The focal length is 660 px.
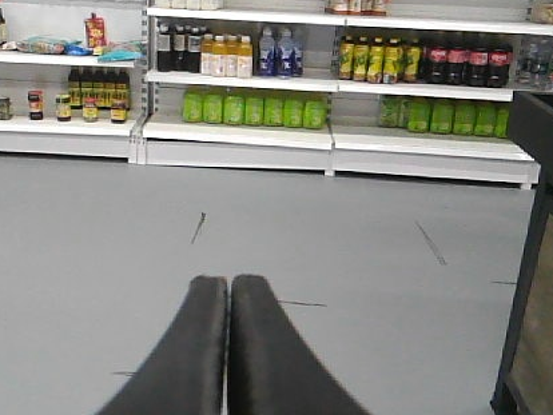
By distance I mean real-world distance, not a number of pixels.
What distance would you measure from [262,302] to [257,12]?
3.031m

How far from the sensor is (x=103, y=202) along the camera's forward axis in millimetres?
2603

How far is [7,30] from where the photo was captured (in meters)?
3.209

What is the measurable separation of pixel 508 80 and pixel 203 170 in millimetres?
1523

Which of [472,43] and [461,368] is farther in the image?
[472,43]

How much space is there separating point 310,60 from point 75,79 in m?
1.176

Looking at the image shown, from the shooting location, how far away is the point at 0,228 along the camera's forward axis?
7.592 feet

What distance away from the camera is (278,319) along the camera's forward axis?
3.93 inches

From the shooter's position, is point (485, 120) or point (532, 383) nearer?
point (532, 383)

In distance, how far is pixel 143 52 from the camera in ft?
10.463

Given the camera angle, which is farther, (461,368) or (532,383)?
(461,368)

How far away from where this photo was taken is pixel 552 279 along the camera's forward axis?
1.380 meters

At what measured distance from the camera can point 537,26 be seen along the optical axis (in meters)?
2.940

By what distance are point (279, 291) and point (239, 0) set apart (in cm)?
168.5

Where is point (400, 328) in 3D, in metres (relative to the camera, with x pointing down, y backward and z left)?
(0.340, -1.931, -0.343)

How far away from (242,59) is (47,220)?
3.749 ft

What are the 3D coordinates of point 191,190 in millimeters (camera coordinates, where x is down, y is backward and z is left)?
(-73, -2796, 363)

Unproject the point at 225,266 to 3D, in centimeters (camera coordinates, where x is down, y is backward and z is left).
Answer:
(19.4, -218.9, 17.2)

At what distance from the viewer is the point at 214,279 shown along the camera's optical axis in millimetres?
120

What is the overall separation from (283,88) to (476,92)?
0.867 metres

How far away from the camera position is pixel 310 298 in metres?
2.046

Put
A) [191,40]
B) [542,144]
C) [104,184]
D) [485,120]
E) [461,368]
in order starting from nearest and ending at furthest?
[542,144] → [461,368] → [104,184] → [191,40] → [485,120]

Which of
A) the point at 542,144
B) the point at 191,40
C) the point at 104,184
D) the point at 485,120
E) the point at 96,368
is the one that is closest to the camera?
the point at 542,144
